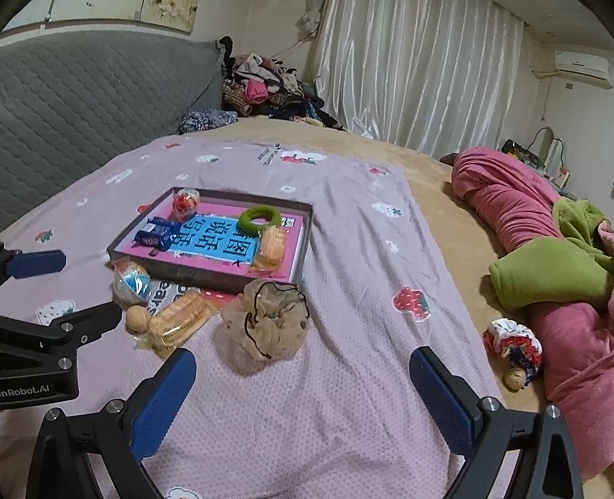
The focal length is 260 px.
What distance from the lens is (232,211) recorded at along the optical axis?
0.492 metres

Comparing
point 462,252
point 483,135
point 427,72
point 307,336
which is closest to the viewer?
point 307,336

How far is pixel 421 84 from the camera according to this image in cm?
204.6

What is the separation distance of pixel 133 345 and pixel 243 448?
0.547ft

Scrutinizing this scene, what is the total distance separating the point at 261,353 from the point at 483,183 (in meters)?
0.861

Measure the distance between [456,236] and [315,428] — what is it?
574 millimetres

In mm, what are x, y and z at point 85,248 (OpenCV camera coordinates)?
(-393, -15, 339)

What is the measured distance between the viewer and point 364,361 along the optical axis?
0.261 metres

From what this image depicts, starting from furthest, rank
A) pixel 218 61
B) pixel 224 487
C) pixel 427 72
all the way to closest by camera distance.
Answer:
pixel 427 72 → pixel 218 61 → pixel 224 487

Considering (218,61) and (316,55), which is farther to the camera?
(316,55)

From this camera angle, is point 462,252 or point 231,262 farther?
point 462,252

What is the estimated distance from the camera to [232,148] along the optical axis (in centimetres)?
82.6

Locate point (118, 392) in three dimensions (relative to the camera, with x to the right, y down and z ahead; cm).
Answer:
(-18.8, 13.6, 17.7)

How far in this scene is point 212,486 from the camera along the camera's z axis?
13.2 cm

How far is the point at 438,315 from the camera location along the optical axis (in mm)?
337

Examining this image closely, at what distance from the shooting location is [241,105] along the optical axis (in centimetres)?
155.7

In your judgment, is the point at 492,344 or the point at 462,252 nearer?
the point at 492,344

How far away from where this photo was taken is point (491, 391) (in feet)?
0.758

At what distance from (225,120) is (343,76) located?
1.441 metres

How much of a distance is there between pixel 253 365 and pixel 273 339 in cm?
3.8

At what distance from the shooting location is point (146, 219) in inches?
16.45

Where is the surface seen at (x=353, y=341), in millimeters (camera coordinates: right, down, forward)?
(54, 105, 285)

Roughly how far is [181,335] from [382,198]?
56.0cm
